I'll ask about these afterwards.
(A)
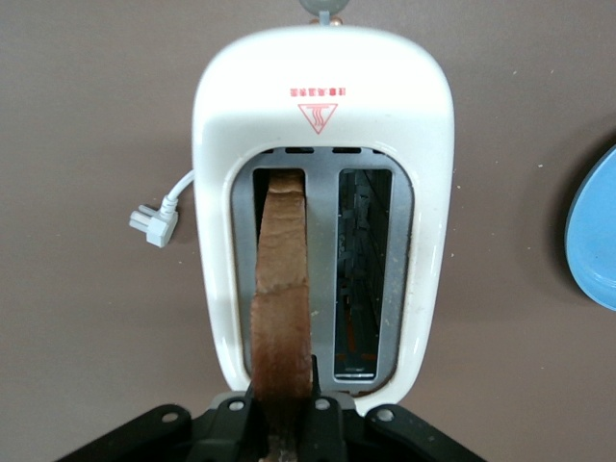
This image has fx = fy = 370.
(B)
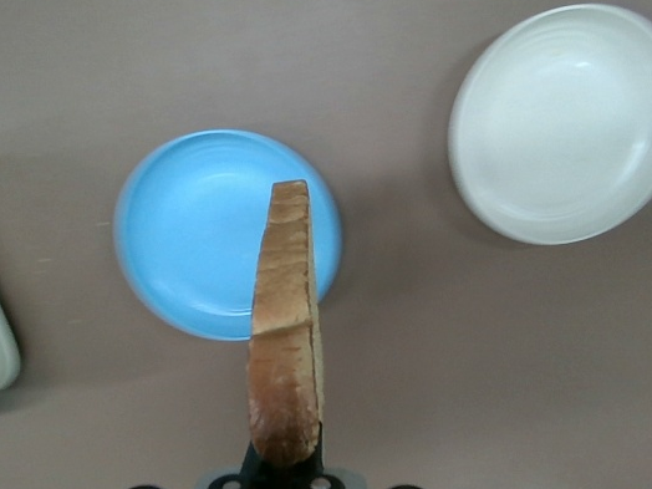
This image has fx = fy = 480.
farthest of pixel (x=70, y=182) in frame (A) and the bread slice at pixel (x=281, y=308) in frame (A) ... pixel (x=70, y=182) in frame (A)
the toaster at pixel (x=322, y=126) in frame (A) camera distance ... 16.4 centimetres
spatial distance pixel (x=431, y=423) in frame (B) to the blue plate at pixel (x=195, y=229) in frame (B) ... 32.9 centimetres
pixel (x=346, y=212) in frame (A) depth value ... 19.7 centimetres
